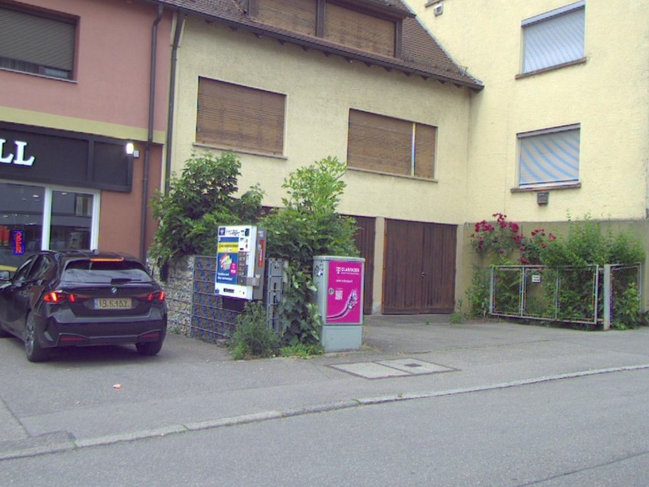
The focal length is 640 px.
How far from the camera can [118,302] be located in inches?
319

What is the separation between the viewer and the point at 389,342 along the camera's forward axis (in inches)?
425

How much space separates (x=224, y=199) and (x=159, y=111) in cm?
270

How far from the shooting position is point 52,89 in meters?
11.7

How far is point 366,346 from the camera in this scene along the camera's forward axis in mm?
9917

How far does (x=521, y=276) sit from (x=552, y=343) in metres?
5.81

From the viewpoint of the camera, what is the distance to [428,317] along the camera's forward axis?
1665 cm

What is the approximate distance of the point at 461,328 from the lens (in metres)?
13.4

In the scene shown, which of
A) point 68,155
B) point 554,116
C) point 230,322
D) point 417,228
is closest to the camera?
point 230,322

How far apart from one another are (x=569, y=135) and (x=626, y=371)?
28.6 feet

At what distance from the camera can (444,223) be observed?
60.6ft

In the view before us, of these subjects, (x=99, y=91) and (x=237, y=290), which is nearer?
(x=237, y=290)

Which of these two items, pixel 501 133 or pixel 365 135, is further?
pixel 501 133

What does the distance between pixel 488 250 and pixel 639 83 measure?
16.8 feet

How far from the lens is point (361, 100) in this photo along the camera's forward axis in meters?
16.6

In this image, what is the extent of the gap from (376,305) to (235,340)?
8.53 metres

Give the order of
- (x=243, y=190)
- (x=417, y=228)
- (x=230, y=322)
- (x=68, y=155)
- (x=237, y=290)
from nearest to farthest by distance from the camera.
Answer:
(x=237, y=290) → (x=230, y=322) → (x=68, y=155) → (x=243, y=190) → (x=417, y=228)

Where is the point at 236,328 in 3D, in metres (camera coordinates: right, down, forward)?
(-1.29, 1.18, 9.15)

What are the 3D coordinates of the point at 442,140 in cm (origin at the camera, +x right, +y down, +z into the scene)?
(322, -277, 1843)

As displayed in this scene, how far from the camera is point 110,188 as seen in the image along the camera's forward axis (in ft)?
41.0

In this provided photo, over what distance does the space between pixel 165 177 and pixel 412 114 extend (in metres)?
7.58

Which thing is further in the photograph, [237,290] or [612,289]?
[612,289]

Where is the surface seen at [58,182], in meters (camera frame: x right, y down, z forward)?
(-5.25, -1.15, 12.00)
